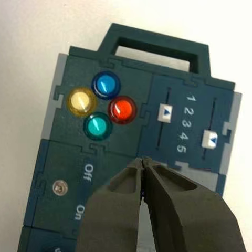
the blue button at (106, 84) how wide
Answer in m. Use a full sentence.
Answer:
The blue button at (106, 84) is roughly 0.030 m across.
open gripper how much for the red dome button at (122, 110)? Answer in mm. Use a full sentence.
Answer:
Edge to edge, the red dome button at (122, 110) spans 31 mm.
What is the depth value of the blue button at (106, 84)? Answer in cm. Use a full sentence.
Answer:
The camera sees the blue button at (106, 84) at a depth of 24.4 cm.
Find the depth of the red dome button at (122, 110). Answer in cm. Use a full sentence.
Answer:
In camera coordinates, the red dome button at (122, 110) has a depth of 24.5 cm.
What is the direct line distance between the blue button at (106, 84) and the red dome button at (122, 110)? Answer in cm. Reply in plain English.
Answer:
Straight-line distance, the blue button at (106, 84) to the red dome button at (122, 110): 3.3 cm.
